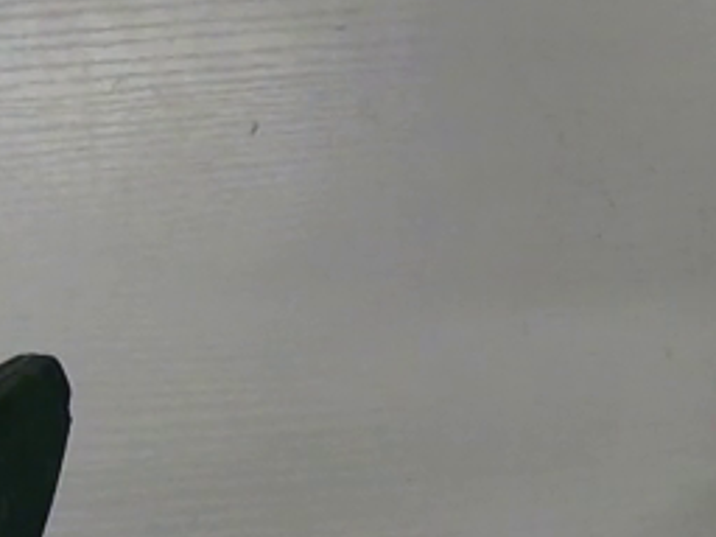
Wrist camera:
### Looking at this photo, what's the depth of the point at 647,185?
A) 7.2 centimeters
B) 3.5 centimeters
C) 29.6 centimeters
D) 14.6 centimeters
C) 29.6 centimeters

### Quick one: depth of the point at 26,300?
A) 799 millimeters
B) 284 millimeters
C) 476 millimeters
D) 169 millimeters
B) 284 millimeters

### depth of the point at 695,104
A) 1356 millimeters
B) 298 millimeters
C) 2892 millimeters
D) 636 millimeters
B) 298 millimeters

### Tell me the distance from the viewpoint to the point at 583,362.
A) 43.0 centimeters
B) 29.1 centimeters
B) 29.1 centimeters

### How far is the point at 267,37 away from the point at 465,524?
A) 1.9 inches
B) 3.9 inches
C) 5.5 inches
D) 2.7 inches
C) 5.5 inches

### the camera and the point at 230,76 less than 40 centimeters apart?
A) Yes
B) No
A) Yes

